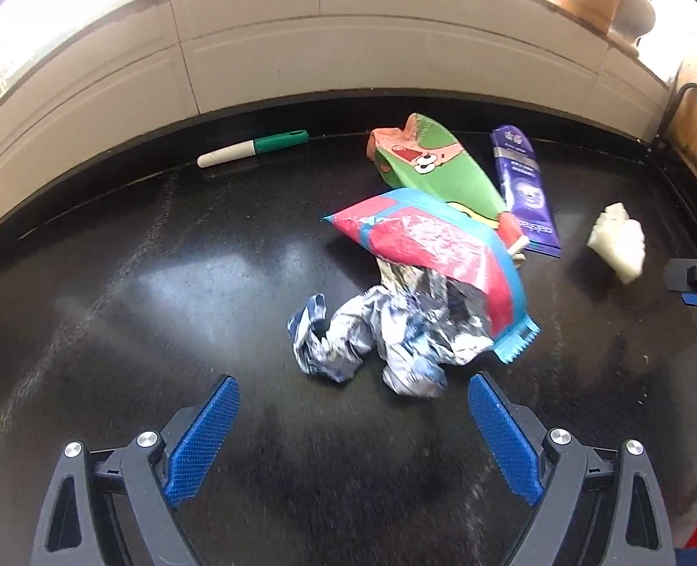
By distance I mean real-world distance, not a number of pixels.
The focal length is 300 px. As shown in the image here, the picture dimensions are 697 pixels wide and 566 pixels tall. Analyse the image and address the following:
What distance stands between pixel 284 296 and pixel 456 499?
0.14 m

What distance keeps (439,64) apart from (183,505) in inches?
14.75

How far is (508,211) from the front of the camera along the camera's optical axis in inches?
5.38

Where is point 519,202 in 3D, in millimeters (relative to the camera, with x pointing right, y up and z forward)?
(132, 63, 200)

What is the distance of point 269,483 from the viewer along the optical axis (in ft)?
0.39

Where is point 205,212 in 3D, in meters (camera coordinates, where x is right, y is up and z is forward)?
(-0.108, 0.054, 0.204)

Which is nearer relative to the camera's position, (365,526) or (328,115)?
(365,526)

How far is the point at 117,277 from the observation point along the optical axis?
6.92 inches

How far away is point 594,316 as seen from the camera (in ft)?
0.54

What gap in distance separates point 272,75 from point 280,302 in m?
0.19

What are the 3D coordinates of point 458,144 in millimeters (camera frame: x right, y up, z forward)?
(69, 88, 166)

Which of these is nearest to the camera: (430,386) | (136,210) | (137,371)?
(430,386)

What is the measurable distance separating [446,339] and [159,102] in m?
0.28

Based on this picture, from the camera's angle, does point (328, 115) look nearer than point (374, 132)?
No

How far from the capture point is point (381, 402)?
14.0cm

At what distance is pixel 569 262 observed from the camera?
0.615 feet

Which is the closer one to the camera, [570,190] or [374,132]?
[374,132]

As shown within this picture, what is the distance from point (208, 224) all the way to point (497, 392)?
204 millimetres

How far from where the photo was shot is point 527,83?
0.23 meters

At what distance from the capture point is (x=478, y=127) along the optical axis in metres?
0.26

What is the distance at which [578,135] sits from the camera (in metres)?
0.27

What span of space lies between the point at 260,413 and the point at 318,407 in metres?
0.03

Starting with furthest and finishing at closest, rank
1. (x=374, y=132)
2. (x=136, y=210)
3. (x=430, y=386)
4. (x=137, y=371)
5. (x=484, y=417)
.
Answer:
(x=136, y=210), (x=374, y=132), (x=137, y=371), (x=430, y=386), (x=484, y=417)
